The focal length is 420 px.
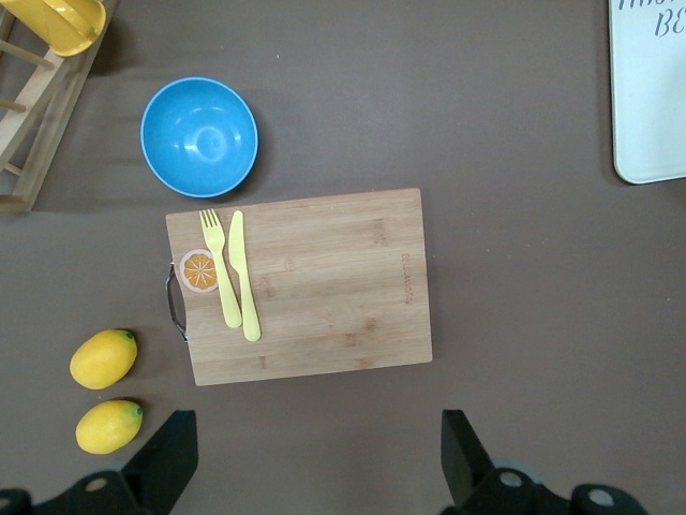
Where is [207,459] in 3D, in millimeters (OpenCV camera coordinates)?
(-202, 287, 600)

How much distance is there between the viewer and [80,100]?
0.518 m

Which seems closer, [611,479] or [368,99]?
[368,99]

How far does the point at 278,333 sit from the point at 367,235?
0.177 meters

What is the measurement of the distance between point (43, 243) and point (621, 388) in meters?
0.830

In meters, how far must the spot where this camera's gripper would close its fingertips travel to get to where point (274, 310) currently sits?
0.399

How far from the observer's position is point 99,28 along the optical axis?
1.452 ft

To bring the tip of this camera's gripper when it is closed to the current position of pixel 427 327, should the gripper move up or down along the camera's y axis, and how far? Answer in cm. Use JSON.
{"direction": "down", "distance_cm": 2.7}

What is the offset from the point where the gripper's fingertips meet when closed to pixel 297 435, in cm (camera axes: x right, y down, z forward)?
(-6.1, 18.7, 43.3)

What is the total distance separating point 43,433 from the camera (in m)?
0.587

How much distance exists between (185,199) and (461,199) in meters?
0.362

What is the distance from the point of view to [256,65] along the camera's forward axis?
0.518 metres

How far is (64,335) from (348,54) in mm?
533

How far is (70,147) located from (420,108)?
0.452 meters

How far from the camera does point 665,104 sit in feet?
1.761

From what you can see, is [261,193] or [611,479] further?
[611,479]

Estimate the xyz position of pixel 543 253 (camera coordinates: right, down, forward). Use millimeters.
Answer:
(270, -11, 566)

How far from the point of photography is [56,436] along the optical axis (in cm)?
58.8

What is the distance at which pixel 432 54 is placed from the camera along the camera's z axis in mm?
521

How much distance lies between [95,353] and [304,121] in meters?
0.392

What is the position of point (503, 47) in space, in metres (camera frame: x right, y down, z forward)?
(0.199, -0.271, 0.522)

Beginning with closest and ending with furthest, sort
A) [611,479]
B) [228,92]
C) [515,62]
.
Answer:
1. [228,92]
2. [515,62]
3. [611,479]

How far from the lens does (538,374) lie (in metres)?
0.593

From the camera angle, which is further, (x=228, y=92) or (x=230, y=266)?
(x=230, y=266)

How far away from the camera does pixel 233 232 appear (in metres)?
0.533

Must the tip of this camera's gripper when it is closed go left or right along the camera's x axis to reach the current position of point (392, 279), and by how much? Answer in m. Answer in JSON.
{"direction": "right", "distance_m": 0.072}

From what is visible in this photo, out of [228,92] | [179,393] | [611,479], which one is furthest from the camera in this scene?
[611,479]
